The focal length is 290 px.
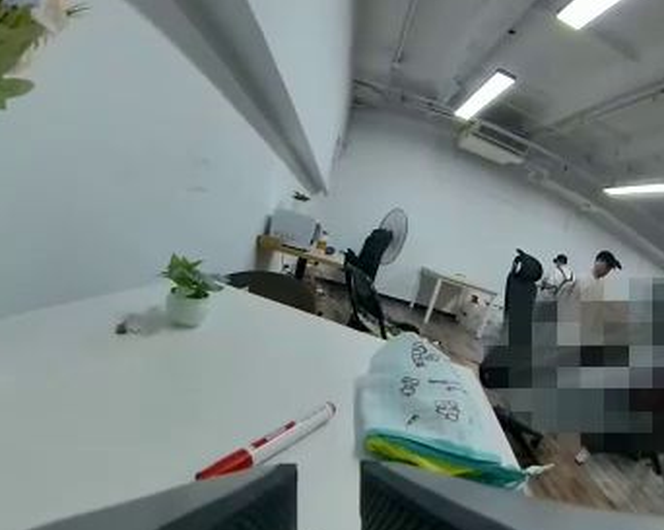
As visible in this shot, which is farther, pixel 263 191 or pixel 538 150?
pixel 538 150

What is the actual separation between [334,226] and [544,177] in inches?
138.76

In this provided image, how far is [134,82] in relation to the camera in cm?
57.4

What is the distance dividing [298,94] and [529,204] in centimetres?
467.2

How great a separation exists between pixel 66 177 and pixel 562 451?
9.012 feet

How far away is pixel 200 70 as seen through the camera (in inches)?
32.46

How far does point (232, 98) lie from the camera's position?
1088mm

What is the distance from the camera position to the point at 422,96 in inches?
155.76

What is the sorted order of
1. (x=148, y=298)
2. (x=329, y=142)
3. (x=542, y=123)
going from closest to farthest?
(x=148, y=298), (x=329, y=142), (x=542, y=123)

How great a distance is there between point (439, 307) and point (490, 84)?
3.28 m

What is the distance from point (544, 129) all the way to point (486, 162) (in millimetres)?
1064

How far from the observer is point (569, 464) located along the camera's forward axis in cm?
133.0

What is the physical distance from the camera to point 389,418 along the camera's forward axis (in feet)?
0.82

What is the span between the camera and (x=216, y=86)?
37.37 inches

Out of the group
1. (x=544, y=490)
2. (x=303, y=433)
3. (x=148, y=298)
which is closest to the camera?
(x=303, y=433)

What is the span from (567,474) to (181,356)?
7.191ft

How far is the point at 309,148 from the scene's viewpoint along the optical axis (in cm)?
219.9

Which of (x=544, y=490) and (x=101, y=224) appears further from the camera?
(x=544, y=490)

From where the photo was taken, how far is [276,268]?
104.55 inches

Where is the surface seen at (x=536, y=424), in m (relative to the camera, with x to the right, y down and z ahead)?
(0.122, 0.088, 0.136)

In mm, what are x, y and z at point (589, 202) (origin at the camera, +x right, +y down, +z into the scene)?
(4341, -1253, 4193)

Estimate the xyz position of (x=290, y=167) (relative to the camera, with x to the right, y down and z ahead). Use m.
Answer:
(-0.332, -0.792, 2.387)
